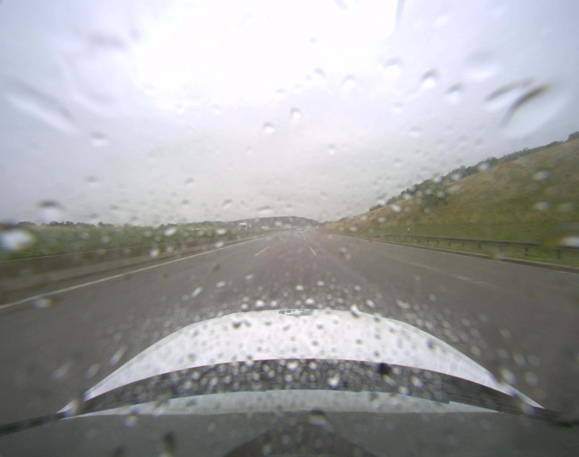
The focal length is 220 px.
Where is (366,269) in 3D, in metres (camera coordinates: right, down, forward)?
(2.63, 1.52, 7.80)

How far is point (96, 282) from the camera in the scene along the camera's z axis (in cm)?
658

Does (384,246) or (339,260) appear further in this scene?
(384,246)

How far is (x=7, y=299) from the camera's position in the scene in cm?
498

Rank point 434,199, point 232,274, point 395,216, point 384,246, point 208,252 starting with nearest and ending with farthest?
point 232,274
point 208,252
point 384,246
point 434,199
point 395,216

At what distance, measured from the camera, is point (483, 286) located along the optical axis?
5.52 meters

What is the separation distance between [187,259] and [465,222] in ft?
74.8

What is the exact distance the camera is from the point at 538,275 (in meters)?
6.60

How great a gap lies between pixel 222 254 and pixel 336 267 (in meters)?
7.97

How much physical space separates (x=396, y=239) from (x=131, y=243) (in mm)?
24474

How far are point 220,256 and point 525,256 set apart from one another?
1539cm

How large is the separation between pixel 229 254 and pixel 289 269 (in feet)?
21.3

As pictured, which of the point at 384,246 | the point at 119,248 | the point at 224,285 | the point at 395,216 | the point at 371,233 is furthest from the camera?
the point at 371,233

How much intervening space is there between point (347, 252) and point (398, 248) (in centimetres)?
467

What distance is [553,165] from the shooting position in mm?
18135

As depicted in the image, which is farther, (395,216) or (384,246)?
(395,216)

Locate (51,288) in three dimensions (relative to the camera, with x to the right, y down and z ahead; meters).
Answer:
(-6.60, 1.65, 5.90)

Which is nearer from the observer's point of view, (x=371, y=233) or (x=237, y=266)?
(x=237, y=266)

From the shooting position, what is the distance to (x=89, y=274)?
297 inches

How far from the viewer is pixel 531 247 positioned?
10219 millimetres

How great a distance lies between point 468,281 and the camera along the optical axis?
5973 millimetres

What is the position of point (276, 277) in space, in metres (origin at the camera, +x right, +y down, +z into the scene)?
(-0.53, 1.57, 6.81)

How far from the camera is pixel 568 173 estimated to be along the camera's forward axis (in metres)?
15.5
